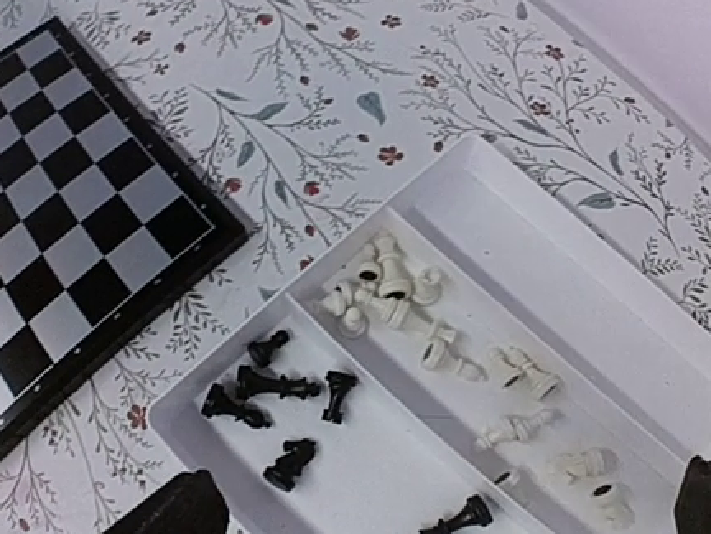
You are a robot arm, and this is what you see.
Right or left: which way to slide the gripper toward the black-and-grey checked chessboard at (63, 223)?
left
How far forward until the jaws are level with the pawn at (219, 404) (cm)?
approx. 14.1 centimetres
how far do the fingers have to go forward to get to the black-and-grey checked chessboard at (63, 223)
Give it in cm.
approx. 20.5 centimetres
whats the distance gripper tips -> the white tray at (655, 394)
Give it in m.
approx. 0.284 metres
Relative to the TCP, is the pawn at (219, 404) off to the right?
no
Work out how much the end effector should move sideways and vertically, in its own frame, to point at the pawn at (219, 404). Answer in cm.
11.7 centimetres to the left, 11.6 centimetres down
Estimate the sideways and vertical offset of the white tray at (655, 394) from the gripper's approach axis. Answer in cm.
13.9 centimetres to the right, 15.8 centimetres down
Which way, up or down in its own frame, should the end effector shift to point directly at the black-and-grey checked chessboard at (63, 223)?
down
